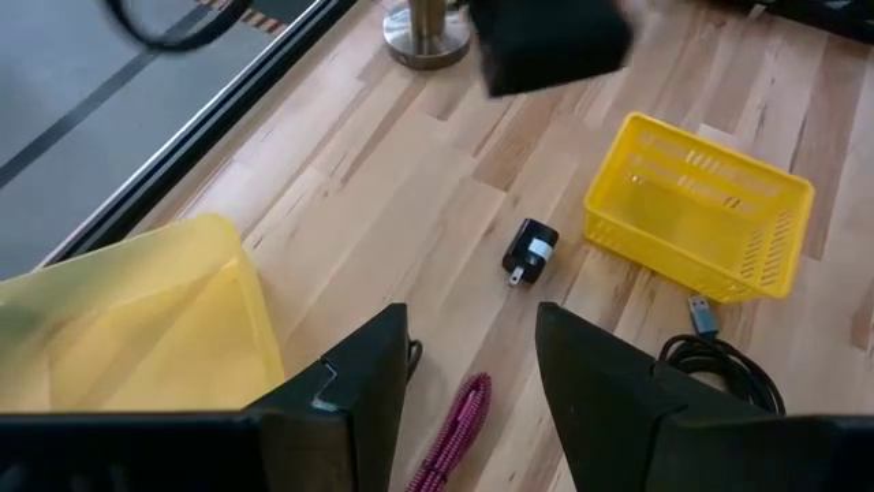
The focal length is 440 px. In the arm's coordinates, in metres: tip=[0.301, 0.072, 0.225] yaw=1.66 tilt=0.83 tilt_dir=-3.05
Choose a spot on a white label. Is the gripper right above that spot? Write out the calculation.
White label: at (538, 246)
Spot straight below the gripper: (460, 426)
Gap right in the picture ~ 0.066 m
Gap up in the picture ~ 0.133 m
Picture right, in the arm's axes = (cos(yaw), sin(yaw)) = (cos(1.66), sin(1.66)) = (-0.089, 0.996)
Picture up, in the arm's axes = (-sin(yaw), cos(yaw)) = (-0.996, -0.089)
Move = gap right * picture right + gap up * picture up = 0.066 * (-0.089, 0.996) + 0.133 * (-0.996, -0.089) = (-0.138, 0.054) m
Goal = tip + move = (0.301, 0.072) + (-0.138, 0.054) = (0.163, 0.126) m
Distance to move = sqrt((-0.138)**2 + 0.054**2) = 0.148 m
Lined up (within 0.02 m)? 0.148 >= 0.02, so no
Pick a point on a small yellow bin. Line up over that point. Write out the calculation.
Small yellow bin: at (697, 211)
Spot straight below the gripper: (460, 426)
Gap right in the picture ~ 0.225 m
Gap up in the picture ~ 0.185 m
Picture right, in the arm's axes = (cos(yaw), sin(yaw)) = (cos(1.66), sin(1.66)) = (-0.089, 0.996)
Picture up, in the arm's axes = (-sin(yaw), cos(yaw)) = (-0.996, -0.089)
Move = gap right * picture right + gap up * picture up = 0.225 * (-0.089, 0.996) + 0.185 * (-0.996, -0.089) = (-0.204, 0.208) m
Goal = tip + move = (0.301, 0.072) + (-0.204, 0.208) = (0.097, 0.280) m
Distance to move = sqrt((-0.204)**2 + 0.208**2) = 0.291 m
Lined up before the move (within 0.02 m)? 0.291 >= 0.02, so no
